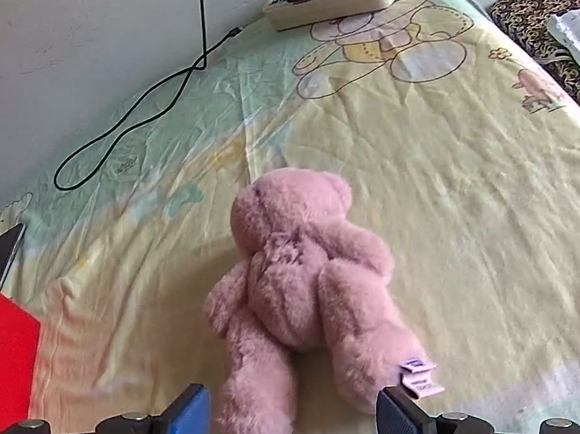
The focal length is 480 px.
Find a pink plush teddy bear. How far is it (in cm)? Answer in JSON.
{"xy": [309, 282], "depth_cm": 22.3}
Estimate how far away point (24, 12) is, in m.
0.50
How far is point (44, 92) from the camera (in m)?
0.60
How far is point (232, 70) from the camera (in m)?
0.50
